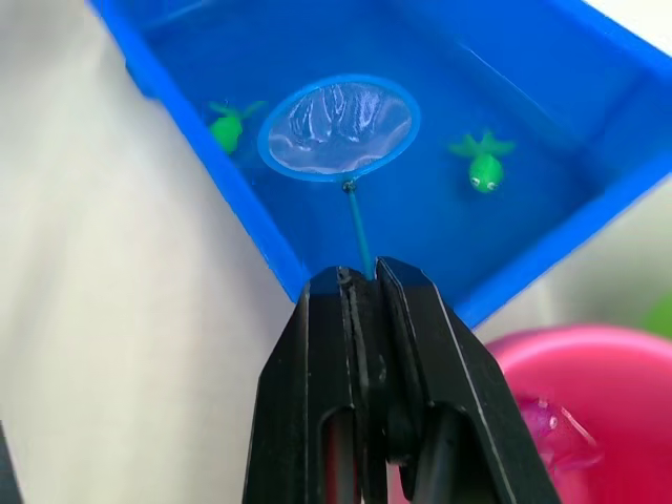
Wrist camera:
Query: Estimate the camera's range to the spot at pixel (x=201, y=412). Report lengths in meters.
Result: ~0.210 meters
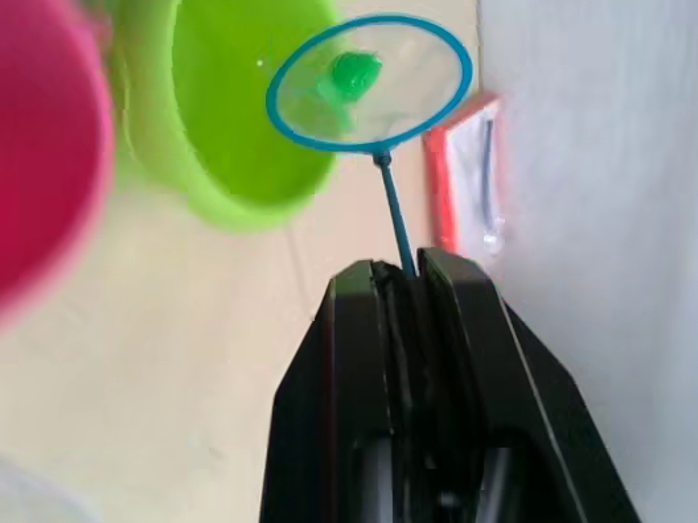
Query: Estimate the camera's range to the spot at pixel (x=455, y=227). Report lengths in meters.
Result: ~0.587 meters
